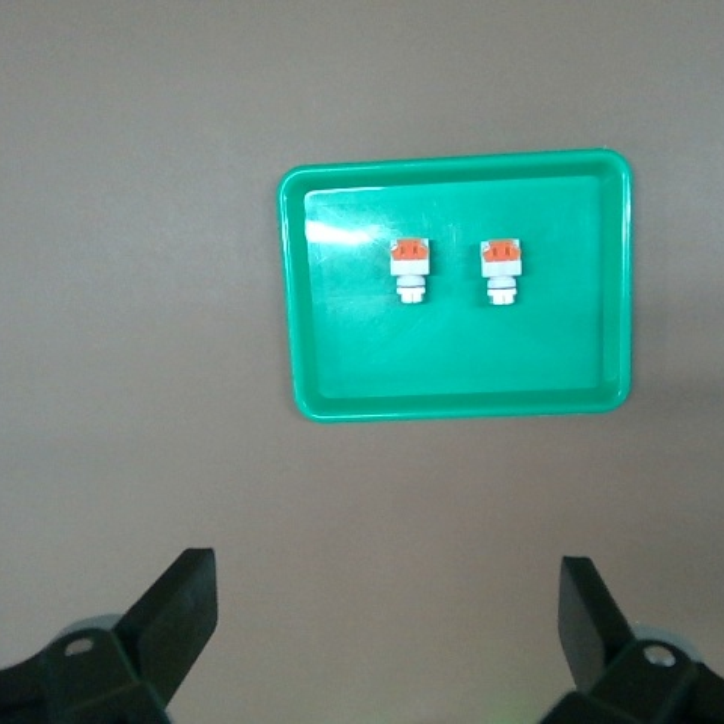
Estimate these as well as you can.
the green tray - width = 33 centimeters
